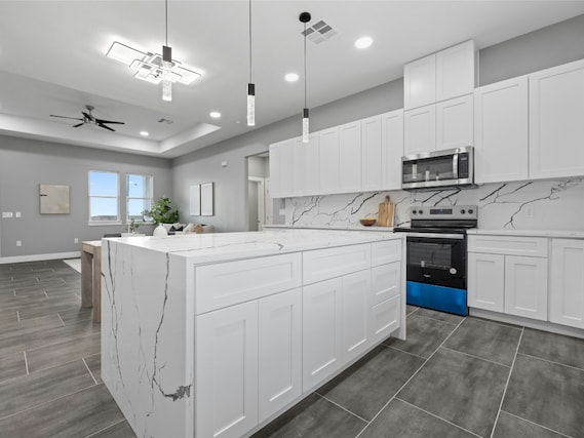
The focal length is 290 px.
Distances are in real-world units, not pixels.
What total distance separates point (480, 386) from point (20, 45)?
5017mm

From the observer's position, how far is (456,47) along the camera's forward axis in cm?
321

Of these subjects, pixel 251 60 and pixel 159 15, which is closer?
pixel 159 15

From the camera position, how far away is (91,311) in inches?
122

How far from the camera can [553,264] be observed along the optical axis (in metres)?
2.58

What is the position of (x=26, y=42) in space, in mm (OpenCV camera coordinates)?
(-2751, -1826, 2894)

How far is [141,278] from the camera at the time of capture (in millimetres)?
1303

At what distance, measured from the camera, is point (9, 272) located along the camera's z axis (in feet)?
16.7

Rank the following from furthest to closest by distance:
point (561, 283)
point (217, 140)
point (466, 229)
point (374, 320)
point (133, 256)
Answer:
point (217, 140) → point (466, 229) → point (561, 283) → point (374, 320) → point (133, 256)

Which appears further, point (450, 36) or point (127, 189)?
point (127, 189)

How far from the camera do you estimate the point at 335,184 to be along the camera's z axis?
435 cm

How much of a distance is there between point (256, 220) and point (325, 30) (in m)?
5.58

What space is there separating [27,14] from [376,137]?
3.80 meters

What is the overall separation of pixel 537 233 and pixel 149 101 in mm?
5145

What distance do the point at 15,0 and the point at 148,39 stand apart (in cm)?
103

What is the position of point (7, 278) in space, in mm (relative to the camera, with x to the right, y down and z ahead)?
(-4672, 975, 4584)

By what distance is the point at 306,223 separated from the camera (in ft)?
17.0

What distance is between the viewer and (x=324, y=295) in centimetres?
164

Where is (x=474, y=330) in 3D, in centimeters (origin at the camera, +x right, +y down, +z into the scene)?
(161, 99, 267)

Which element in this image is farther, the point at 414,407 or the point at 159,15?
the point at 159,15

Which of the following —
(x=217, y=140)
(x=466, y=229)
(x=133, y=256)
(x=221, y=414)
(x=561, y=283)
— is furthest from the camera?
(x=217, y=140)

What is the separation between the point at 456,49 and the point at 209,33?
2595 millimetres

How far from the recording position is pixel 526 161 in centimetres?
283
